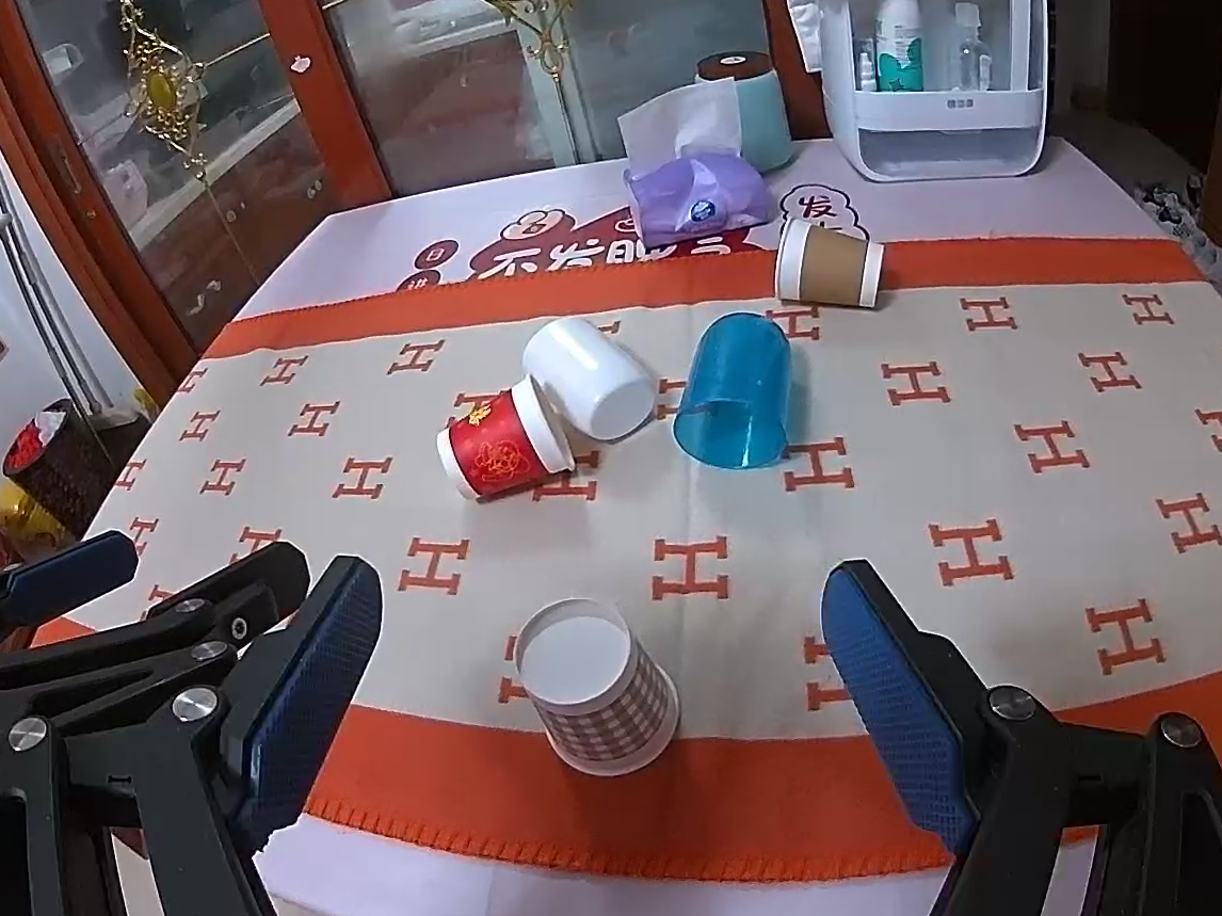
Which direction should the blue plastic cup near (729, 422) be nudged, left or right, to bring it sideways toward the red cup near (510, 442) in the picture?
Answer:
left
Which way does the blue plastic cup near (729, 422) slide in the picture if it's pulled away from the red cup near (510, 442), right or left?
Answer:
right
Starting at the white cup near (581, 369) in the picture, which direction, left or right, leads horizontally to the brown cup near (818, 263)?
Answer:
right
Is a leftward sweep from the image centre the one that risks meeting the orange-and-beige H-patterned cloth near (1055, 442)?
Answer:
no
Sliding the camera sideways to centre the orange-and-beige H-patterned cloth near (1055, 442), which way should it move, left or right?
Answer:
right
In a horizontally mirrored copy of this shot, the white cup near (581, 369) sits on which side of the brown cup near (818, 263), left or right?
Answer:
right
